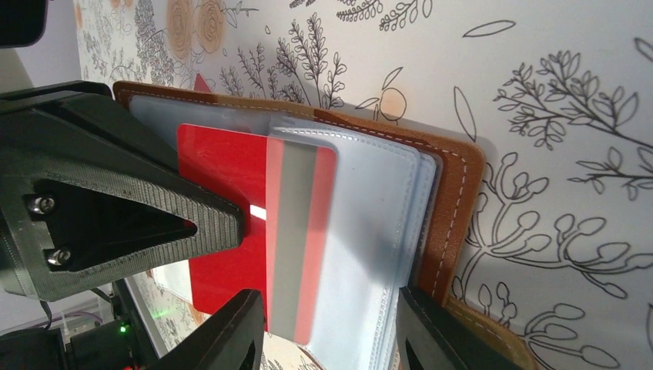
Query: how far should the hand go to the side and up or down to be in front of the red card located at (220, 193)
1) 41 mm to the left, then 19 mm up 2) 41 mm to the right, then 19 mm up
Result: 1) 41 mm to the left, then 19 mm up
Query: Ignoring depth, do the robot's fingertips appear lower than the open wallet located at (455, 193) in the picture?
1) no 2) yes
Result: 2) yes
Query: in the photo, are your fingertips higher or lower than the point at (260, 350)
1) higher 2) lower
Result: 1) higher
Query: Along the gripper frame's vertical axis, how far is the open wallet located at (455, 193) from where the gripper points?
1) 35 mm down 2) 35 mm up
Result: 2) 35 mm up
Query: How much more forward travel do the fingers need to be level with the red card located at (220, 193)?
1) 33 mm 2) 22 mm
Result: 1) 33 mm
